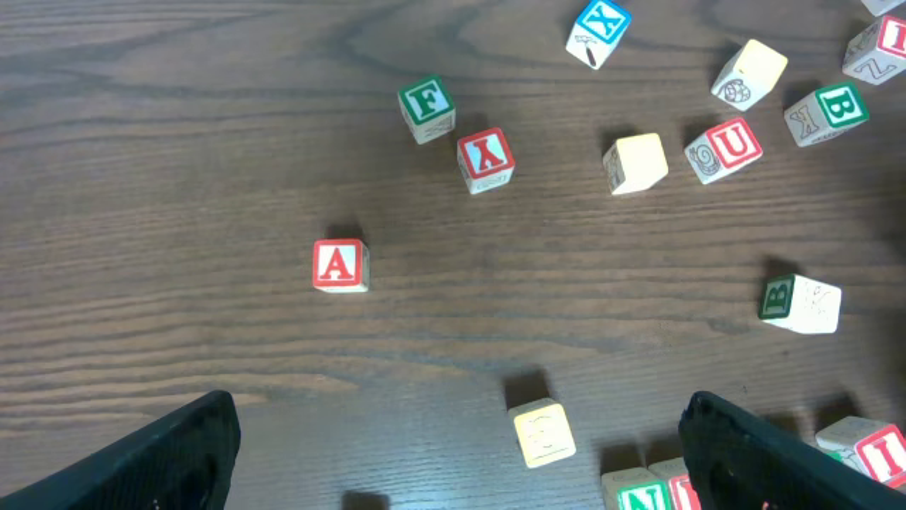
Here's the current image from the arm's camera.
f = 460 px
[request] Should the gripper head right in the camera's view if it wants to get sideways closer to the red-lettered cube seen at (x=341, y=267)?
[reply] No.
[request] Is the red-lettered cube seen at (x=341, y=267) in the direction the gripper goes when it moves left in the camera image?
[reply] Yes.
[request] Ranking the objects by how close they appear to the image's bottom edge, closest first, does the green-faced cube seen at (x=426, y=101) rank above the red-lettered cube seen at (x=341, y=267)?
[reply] No.
